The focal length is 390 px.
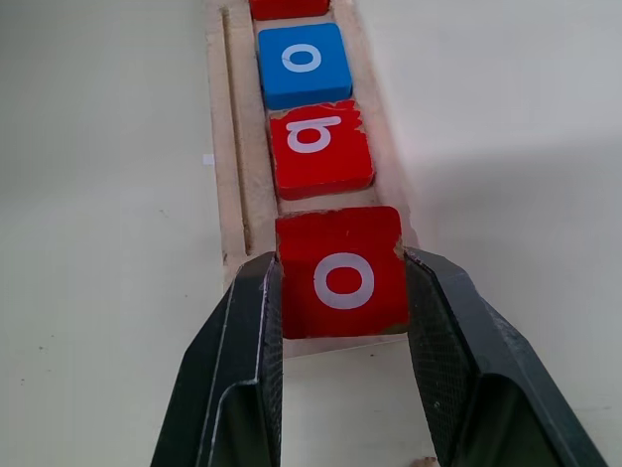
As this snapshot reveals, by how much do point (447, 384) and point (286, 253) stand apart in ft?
0.163

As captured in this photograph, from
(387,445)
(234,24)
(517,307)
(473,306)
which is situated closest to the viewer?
(473,306)

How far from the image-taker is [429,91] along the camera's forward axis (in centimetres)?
15.1

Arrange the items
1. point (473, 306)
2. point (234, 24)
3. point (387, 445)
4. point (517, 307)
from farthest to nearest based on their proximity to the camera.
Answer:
1. point (234, 24)
2. point (517, 307)
3. point (387, 445)
4. point (473, 306)

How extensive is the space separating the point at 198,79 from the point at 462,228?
0.371ft

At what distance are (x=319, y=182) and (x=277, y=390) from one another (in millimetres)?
68

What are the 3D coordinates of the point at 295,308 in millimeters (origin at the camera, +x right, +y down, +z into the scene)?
(-4, 18, 97)

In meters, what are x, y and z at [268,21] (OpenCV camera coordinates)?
(-0.017, -0.086, 0.158)

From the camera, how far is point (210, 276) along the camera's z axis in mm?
125

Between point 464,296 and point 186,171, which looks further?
point 186,171

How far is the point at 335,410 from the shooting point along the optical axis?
92 mm

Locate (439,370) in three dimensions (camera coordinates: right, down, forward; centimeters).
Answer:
(2.3, 2.5, 7.1)

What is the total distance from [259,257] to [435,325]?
48 mm

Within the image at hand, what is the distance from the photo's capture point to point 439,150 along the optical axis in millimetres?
141

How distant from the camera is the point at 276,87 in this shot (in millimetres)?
137

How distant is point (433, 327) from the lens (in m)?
0.075

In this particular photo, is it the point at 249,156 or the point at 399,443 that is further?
the point at 249,156

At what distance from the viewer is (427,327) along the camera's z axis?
0.079m

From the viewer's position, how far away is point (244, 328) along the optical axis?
0.067 meters

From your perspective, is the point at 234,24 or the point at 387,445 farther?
the point at 234,24

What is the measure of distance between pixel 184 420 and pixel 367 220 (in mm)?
65

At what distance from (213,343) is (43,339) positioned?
0.088m

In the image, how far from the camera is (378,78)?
15.3cm
